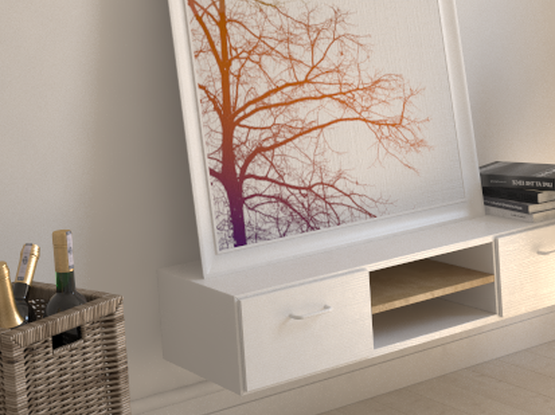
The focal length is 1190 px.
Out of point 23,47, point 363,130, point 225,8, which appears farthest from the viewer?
point 363,130

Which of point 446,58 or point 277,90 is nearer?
point 277,90

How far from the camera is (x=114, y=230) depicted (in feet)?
8.84

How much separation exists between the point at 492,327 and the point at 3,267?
1744mm

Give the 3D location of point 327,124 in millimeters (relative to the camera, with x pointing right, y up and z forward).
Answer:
(119, 200, 2852)

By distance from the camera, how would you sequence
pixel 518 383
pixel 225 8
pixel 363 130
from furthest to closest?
1. pixel 518 383
2. pixel 363 130
3. pixel 225 8

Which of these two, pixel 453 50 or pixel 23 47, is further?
pixel 453 50

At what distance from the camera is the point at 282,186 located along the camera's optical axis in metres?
2.78

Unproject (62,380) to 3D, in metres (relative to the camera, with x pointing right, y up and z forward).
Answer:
(-0.38, -0.30, 2.12)

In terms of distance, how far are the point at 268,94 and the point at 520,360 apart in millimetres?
1152

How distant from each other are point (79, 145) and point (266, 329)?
57cm

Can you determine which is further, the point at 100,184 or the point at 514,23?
the point at 514,23

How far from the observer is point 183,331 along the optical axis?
8.89 ft

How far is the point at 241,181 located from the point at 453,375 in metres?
0.95

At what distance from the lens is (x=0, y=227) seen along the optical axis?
2.53 m

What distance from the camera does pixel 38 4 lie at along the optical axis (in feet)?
8.24

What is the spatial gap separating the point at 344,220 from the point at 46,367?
0.99 meters

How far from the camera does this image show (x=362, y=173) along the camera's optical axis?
9.56ft

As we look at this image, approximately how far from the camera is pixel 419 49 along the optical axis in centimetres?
302

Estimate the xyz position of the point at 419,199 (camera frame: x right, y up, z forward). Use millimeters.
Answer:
(354, 24, 3016)

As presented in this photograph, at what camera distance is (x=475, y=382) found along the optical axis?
10.7 ft

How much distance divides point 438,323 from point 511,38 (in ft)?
2.96

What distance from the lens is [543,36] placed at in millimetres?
3417
